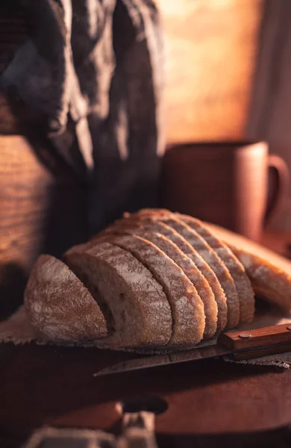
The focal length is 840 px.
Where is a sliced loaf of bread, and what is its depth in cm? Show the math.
Location: (189, 254)
Edges: (131, 215), (225, 305)
Size in the image = √((225 - 131)² + (305 - 215)²) = 130 px
Physical size ≈ 11.5 cm
Depth = focal length · physical size / size in the image = 840 · 11.5 / 130 = 74.3 cm
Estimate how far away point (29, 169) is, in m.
0.813
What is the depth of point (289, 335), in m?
0.696
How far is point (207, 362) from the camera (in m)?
0.687
